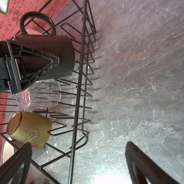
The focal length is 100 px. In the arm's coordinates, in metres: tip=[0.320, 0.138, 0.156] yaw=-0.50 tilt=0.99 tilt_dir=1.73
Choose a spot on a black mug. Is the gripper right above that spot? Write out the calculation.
Black mug: at (64, 47)
Where the gripper would land: (127, 132)
Error right in the image: about -0.055 m
Error up in the image: about 0.141 m
Image right, in the arm's axes = (cos(yaw), sin(yaw)) = (cos(-0.50), sin(-0.50)) = (0.878, -0.479)
Image up, in the arm's axes = (-sin(yaw), cos(yaw)) = (0.479, 0.878)
Move = error right * image right + error up * image up = -0.055 * (0.878, -0.479) + 0.141 * (0.479, 0.878) = (0.019, 0.150) m
Goal = tip + move = (0.320, 0.138) + (0.019, 0.150) = (0.339, 0.288) m
Length of the move = sqrt(0.019^2 + 0.150^2) = 0.151 m
Lined up (within 0.02 m)? 0.151 >= 0.02, so no
